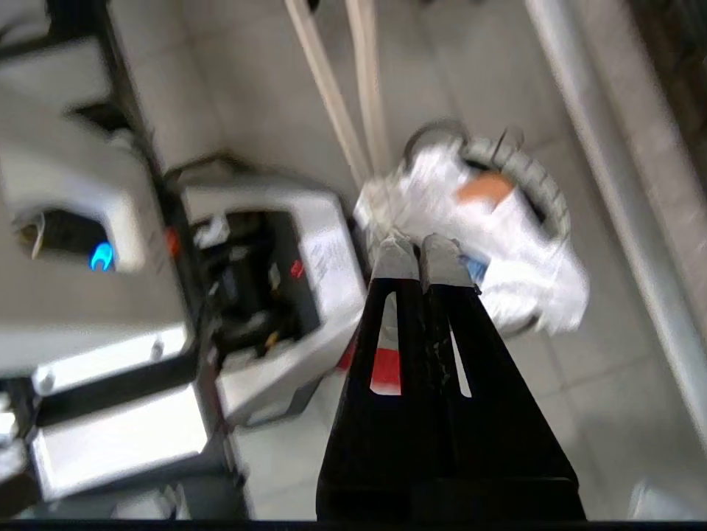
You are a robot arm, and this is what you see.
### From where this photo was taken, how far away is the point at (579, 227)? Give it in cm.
119.0 cm

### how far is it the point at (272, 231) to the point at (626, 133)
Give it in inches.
29.8 in

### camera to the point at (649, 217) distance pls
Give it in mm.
974 mm

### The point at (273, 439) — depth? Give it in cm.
121.2 cm

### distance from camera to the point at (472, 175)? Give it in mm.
922 mm

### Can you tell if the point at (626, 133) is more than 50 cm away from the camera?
yes

